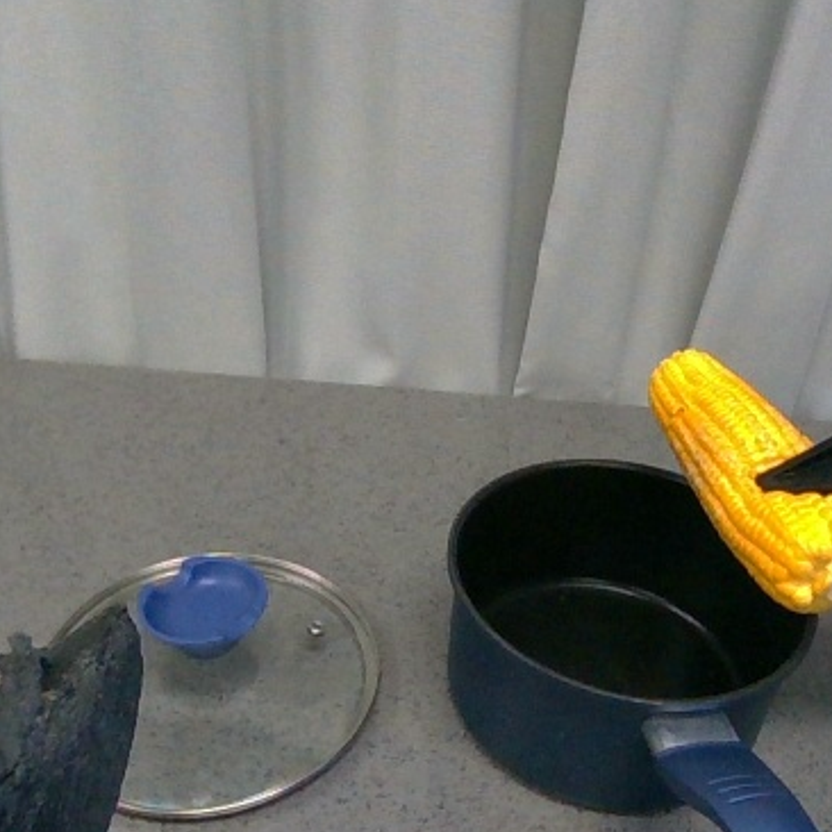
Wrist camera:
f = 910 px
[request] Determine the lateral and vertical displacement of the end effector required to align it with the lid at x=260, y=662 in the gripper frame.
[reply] left 0.095 m / down 0.249 m
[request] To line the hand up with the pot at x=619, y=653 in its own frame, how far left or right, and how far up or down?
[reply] right 0.094 m / down 0.256 m
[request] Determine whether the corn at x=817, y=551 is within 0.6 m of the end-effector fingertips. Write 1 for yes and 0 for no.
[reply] 1
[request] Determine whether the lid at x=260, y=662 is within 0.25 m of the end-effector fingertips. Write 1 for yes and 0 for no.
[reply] 0
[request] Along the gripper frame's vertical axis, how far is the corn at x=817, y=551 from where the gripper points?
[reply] down 0.109 m
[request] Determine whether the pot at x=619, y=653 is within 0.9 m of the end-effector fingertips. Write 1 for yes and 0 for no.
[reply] 1
